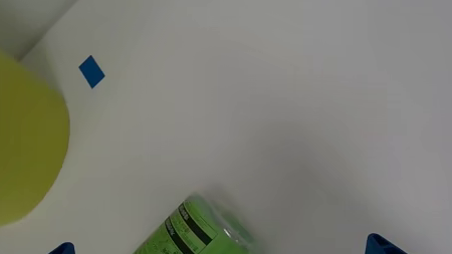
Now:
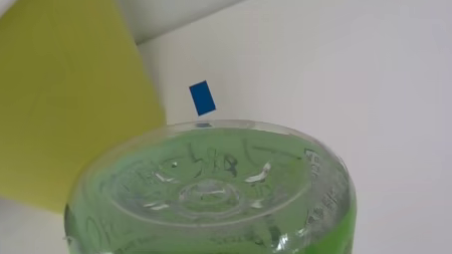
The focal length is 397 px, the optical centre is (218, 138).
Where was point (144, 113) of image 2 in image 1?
[21, 102]
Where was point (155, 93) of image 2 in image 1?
[36, 82]
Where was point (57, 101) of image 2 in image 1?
out of view
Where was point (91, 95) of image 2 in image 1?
out of view
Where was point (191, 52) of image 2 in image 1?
[73, 35]
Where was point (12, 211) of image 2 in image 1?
out of view
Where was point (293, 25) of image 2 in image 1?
out of view
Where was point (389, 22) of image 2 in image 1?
out of view
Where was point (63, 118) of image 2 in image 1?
out of view
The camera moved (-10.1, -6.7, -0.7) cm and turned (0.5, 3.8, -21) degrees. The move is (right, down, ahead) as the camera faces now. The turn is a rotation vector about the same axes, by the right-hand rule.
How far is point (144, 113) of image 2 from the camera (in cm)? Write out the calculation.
Same point in image 1: (21, 102)
Lens distortion: small
Corrected for the turn = (21, 102) rotated by (-0.5, -3.8, 21) degrees = (15, 29)
Shift in x = 15 - 144 = -129 px
Pixels from centre = 15 - 218 = -203 px
Depth = (focal length · move right - pixels from centre · move ahead) / shift = (397 · (-10.1) - (-203) · (-0.7)) / (-129) = (-4009.7 - 142.1) / (-129) = -4151.8 / (-129) = 32.2 cm
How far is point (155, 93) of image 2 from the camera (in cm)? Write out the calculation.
Same point in image 1: (36, 82)
Lens distortion: small
Corrected for the turn = (36, 82) rotated by (-0.5, -3.8, 21) degrees = (37, 16)
Shift in x = 37 - 155 = -118 px
Pixels from centre = 37 - 218 = -181 px
Depth = (focal length · move right - pixels from centre · move ahead) / shift = (397 · (-10.1) - (-181) · (-0.7)) / (-118) = (-4009.7 - 126.7) / (-118) = -4136.4 / (-118) = 35.1 cm
